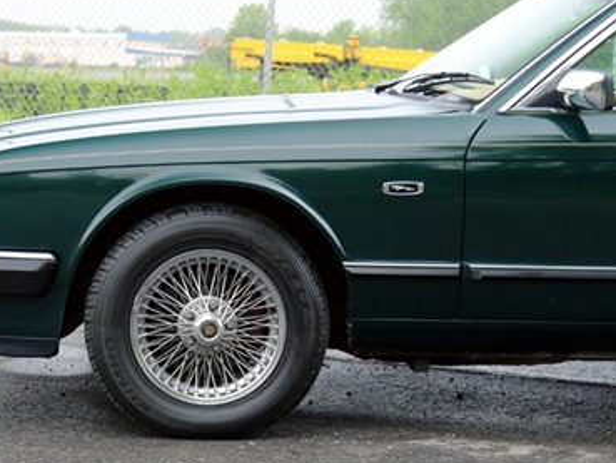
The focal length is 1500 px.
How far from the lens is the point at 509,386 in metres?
6.11

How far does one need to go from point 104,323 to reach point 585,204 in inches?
64.9

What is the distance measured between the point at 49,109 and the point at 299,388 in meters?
9.12

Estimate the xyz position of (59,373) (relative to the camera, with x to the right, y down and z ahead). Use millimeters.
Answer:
(-1011, 577, 6050)

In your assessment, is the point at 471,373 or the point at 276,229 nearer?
the point at 276,229

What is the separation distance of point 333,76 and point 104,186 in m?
8.35

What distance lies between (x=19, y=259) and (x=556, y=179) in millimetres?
1805

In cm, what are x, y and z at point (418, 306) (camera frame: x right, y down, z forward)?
(37, 25, 510)

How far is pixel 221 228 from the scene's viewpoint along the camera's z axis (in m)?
5.01

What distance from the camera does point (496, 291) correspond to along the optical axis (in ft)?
16.7

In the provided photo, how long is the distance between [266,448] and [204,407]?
0.84 feet

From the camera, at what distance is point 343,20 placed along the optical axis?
1286 centimetres

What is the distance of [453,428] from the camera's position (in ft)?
17.7

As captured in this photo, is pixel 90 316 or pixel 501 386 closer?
pixel 90 316

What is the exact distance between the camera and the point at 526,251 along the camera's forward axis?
5.04 meters

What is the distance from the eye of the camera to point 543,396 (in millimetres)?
5941

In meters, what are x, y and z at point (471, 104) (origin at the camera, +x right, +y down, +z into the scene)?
(0.56, -0.44, 5.19)

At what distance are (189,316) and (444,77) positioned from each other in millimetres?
1373

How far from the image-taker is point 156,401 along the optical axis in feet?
16.6

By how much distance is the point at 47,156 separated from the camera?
5020mm

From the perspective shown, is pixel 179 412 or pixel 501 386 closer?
pixel 179 412
